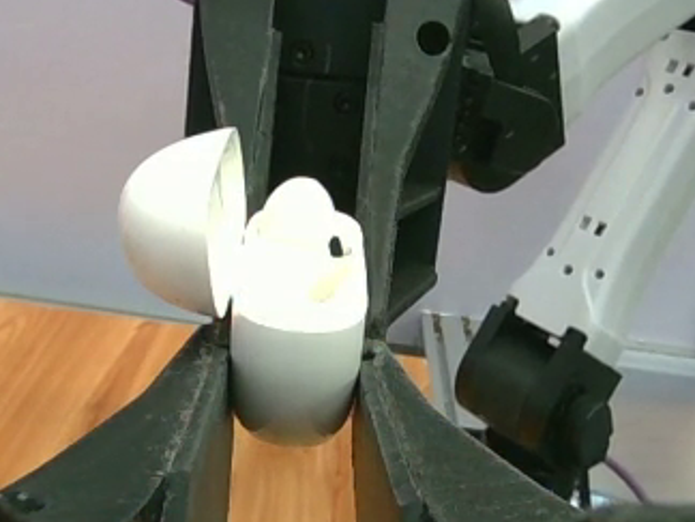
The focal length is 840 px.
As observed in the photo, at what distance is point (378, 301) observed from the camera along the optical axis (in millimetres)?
160

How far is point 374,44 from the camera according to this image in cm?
19.5

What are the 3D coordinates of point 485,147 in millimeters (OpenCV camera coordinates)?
(53, -44, 328)

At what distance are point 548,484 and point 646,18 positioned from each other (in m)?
0.27

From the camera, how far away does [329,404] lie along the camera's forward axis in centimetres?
12.3

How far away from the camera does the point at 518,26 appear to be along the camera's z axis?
0.35m

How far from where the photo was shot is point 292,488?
572mm

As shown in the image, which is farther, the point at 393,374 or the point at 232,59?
the point at 232,59

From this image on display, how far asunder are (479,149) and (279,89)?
13.1 cm

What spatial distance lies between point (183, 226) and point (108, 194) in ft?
2.40

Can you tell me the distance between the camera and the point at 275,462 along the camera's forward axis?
595 mm

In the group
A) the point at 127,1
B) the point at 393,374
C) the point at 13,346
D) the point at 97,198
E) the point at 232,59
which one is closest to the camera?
the point at 393,374

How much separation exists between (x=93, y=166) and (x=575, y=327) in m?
0.51

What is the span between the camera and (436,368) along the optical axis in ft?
2.48

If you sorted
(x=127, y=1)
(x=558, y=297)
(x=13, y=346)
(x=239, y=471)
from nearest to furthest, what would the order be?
(x=558, y=297)
(x=239, y=471)
(x=13, y=346)
(x=127, y=1)

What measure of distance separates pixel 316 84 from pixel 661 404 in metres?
0.63

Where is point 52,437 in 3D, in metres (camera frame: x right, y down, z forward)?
(-0.209, 0.124, 0.582)

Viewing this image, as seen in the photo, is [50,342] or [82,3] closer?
[50,342]

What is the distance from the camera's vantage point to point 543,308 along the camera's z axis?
498 millimetres

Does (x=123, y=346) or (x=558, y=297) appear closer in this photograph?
(x=558, y=297)

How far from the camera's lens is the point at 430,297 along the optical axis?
0.85 meters

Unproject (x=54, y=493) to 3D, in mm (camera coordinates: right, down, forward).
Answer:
(-27, 21, 75)

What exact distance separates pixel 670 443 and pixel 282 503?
33.7 centimetres
